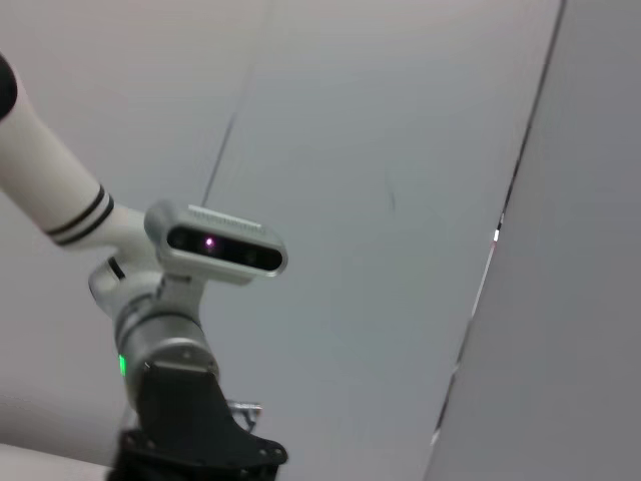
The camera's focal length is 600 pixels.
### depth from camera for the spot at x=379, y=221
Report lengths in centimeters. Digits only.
84.8

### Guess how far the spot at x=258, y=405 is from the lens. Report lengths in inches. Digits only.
32.0

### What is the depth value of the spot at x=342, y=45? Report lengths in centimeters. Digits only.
81.2

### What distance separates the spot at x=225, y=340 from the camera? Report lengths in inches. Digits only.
31.2

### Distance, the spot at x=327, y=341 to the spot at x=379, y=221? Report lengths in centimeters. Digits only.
18.1

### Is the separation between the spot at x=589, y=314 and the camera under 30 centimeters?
no

